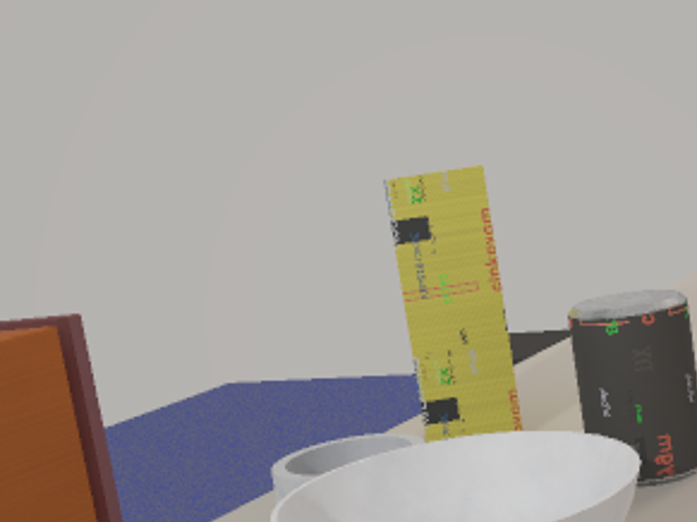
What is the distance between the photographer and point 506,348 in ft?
2.63

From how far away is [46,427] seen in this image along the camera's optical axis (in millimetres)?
2323

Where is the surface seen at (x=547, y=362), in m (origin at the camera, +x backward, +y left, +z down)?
(-1.085, -0.199, 0.102)

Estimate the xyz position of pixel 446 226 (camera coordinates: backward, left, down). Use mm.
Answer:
(-799, -72, -25)

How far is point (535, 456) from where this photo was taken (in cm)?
58.6

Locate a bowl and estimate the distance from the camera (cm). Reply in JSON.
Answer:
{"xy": [461, 508], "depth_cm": 59.1}

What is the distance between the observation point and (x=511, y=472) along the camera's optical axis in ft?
1.94

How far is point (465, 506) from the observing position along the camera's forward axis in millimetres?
591

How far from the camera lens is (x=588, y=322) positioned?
0.64 metres

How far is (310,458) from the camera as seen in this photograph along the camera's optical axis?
683mm

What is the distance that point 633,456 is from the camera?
1.671 ft

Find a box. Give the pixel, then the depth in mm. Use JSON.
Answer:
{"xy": [453, 302], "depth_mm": 803}
